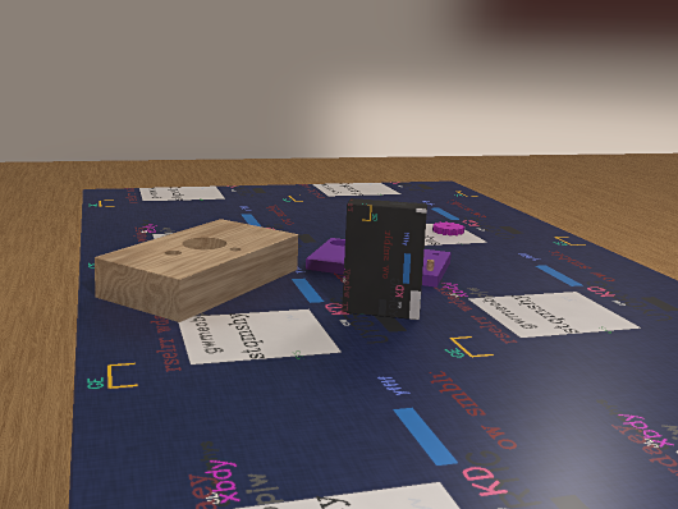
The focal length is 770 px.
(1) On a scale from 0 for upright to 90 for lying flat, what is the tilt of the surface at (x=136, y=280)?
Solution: 0°
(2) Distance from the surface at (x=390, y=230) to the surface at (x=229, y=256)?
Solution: 7.0 inches
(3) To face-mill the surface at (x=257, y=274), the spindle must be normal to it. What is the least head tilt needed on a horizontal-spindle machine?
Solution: 0°
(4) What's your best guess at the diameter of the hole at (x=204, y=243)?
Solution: 2.0 inches
